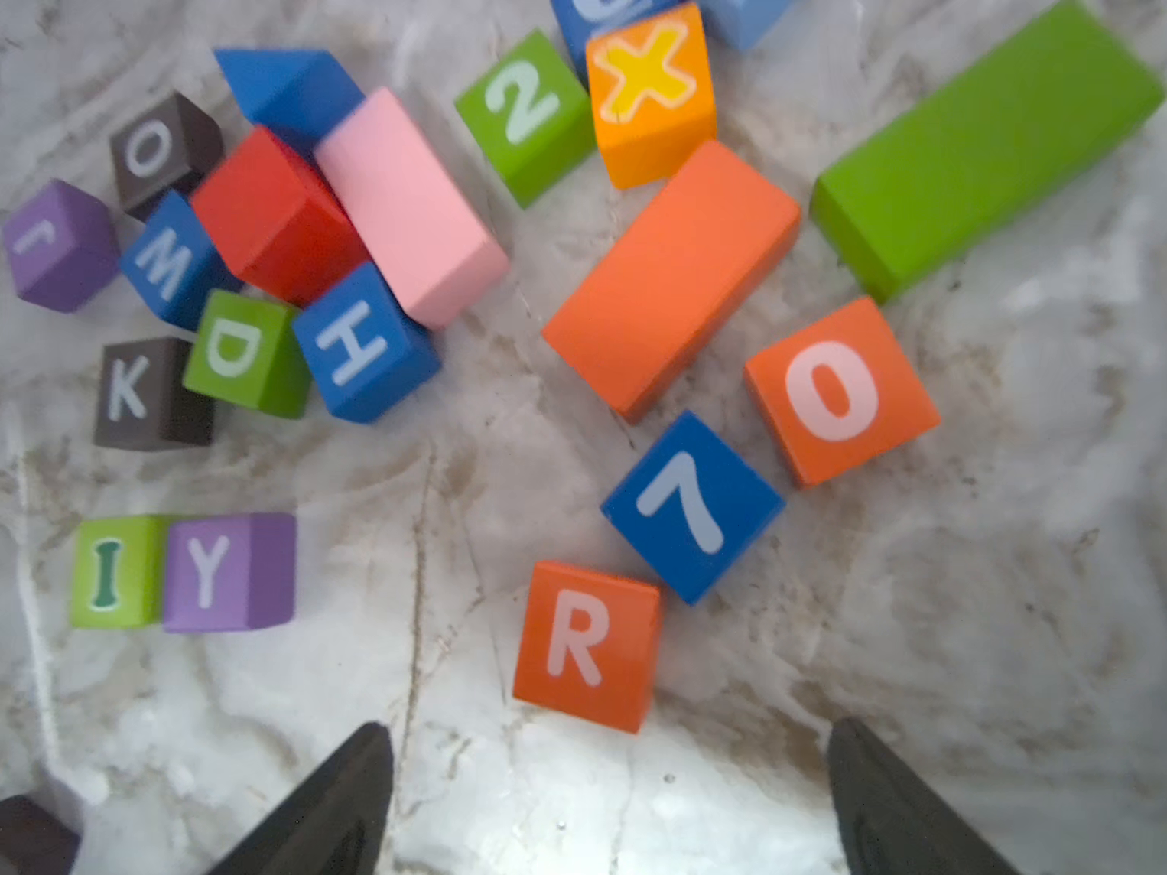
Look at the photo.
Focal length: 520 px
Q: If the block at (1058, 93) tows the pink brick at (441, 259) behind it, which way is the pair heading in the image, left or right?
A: Right
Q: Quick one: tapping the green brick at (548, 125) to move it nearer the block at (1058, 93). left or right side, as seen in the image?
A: Left
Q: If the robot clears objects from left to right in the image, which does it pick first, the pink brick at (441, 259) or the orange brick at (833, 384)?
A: The pink brick
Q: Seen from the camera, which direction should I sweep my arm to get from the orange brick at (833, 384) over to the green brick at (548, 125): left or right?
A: Left
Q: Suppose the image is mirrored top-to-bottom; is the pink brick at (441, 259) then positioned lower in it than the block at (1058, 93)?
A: No
